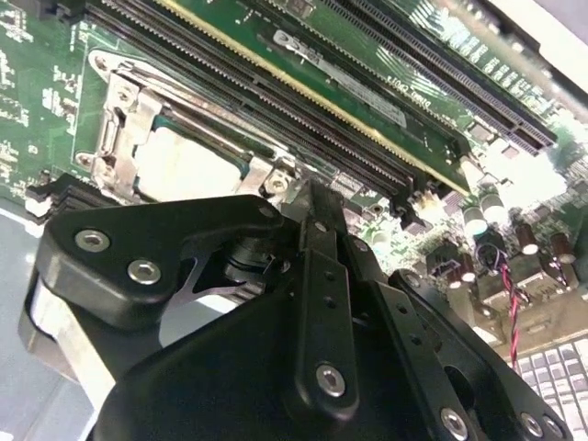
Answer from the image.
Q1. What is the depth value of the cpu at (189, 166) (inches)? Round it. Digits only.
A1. 6

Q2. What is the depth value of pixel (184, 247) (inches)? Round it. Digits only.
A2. 3

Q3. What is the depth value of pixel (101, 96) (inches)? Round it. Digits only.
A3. 6

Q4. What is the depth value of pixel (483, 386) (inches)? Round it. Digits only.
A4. 4

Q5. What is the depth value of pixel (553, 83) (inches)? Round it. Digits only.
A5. 2

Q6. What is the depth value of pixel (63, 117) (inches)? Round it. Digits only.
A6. 6

